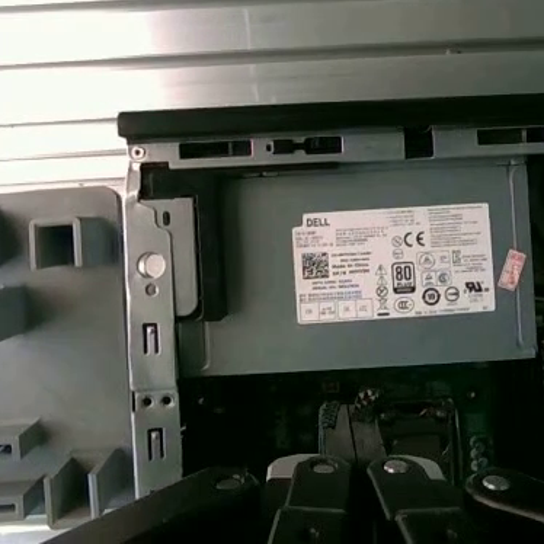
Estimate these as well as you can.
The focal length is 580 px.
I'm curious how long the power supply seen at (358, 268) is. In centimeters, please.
11.6cm.
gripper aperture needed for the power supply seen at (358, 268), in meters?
0.077m.
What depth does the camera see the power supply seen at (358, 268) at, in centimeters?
22.4cm.
